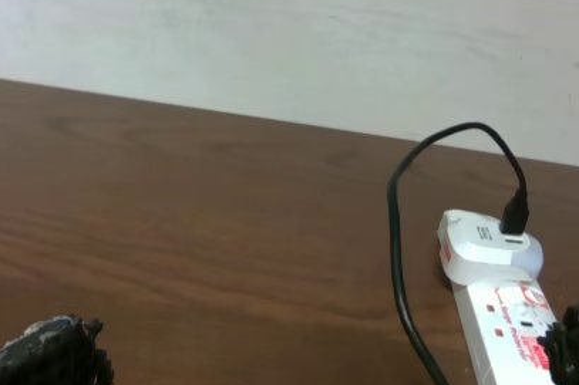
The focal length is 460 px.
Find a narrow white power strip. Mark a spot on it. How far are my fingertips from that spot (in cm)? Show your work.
Where the fingertips would meet: at (312, 357), depth ≈ 9.5 cm
Narrow white power strip: at (492, 260), depth ≈ 34.2 cm
Ahead = object depth - fingertip depth = 34.2 - 9.5 = 24.7 cm
Right of the fingertips ≈ 13.4 cm
Down from the fingertips ≈ 1.9 cm
Straight-line distance = sqrt(ahead^2 + right^2 + down^2) = sqrt(24.7^2 + 13.4^2 + 1.9^2) = 28.2 cm
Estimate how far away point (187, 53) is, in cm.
58.5
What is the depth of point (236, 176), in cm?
48.9
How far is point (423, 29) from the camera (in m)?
0.556
